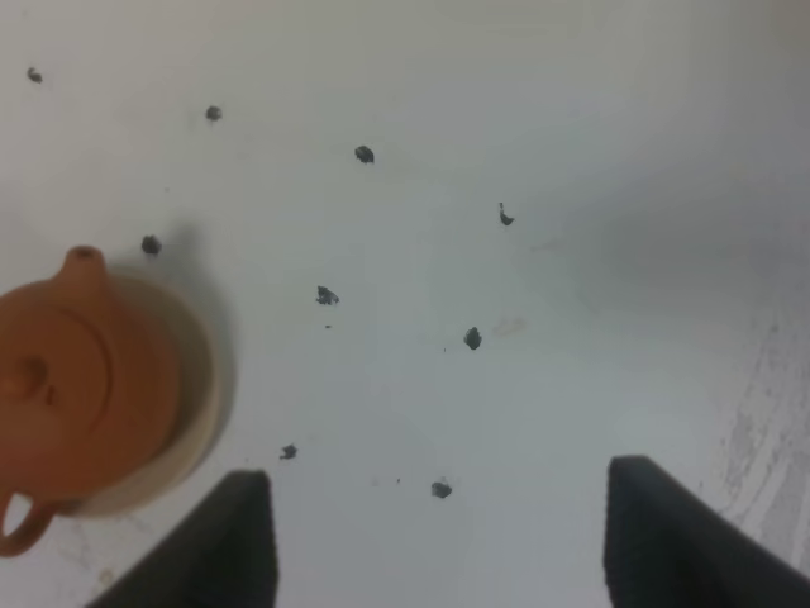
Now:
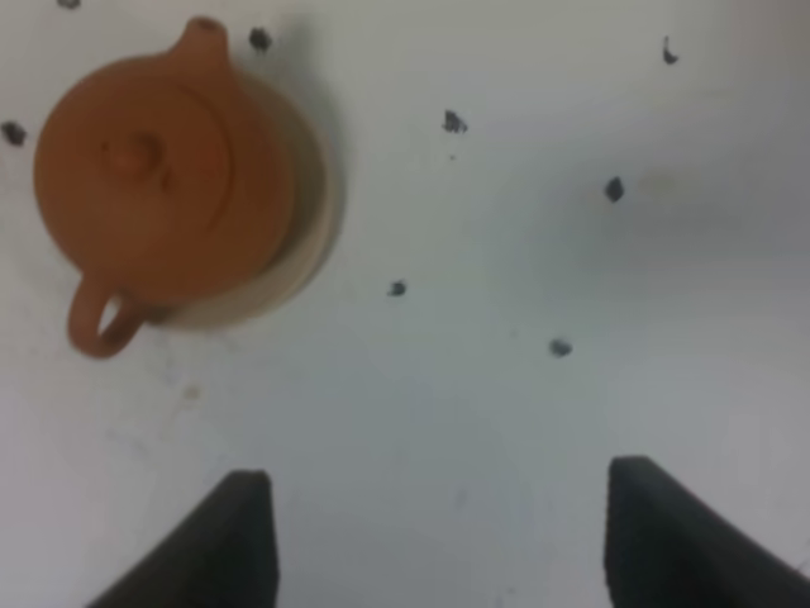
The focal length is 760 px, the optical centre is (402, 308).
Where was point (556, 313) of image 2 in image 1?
[435, 458]
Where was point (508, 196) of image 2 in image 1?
[380, 356]
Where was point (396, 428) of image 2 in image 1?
[300, 587]
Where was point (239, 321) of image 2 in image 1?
[146, 501]
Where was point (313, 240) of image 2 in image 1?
[208, 417]
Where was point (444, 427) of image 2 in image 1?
[345, 580]
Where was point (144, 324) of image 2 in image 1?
[56, 517]
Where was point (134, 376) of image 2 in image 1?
[54, 565]
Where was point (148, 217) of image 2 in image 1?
[36, 428]
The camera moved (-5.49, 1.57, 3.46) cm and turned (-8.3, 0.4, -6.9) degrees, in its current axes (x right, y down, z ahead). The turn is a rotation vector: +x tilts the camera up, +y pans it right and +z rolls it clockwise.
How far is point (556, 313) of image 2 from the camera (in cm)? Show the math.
In image 1: (435, 458)
Lens distortion: small
Without the rotation = (435, 458) rotated by (8.3, -0.4, 6.9) degrees = (418, 349)
Parallax in x = 418 − 556 = -138 px
Pixels from centre = 418 − 402 = 16 px
Depth = (focal length × move right − pixels from centre × move ahead) / parallax = (760 × (-5.49) − 16 × 3.46) / (-138) = (-4172.4 − 55.36) / (-138) = -4227.76 / (-138) = 30.6 cm
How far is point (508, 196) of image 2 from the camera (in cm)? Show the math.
In image 1: (380, 356)
Lens distortion: small
Without the rotation = (380, 356) rotated by (8.3, -0.4, 6.9) degrees = (376, 243)
Parallax in x = 376 − 508 = -132 px
Pixels from centre = 376 − 402 = -26 px
Depth = (focal length × move right − pixels from centre × move ahead) / parallax = (760 × (-5.49) − (-26) × 3.46) / (-132) = (-4172.4 − (-89.96)) / (-132) = -4082.44 / (-132) = 30.9 cm
